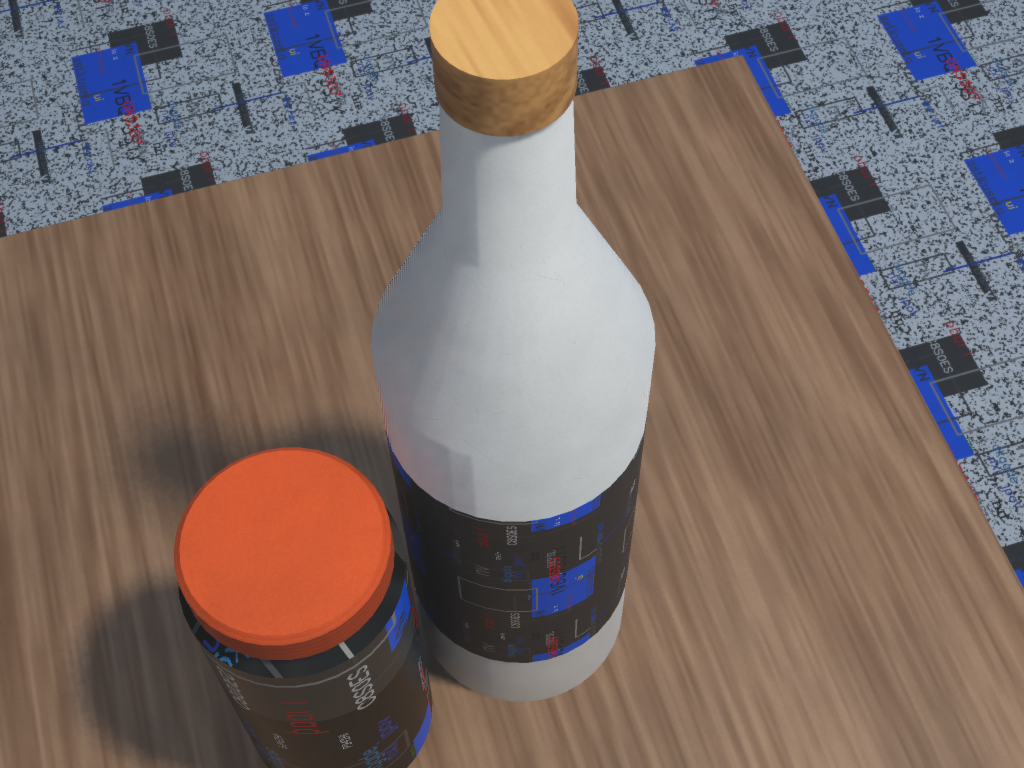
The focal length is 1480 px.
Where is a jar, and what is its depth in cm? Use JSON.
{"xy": [306, 611], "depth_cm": 39.5}
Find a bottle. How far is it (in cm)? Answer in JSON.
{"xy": [514, 370], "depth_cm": 35.9}
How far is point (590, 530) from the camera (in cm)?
42.6
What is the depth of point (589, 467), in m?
0.39
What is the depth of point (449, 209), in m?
0.34
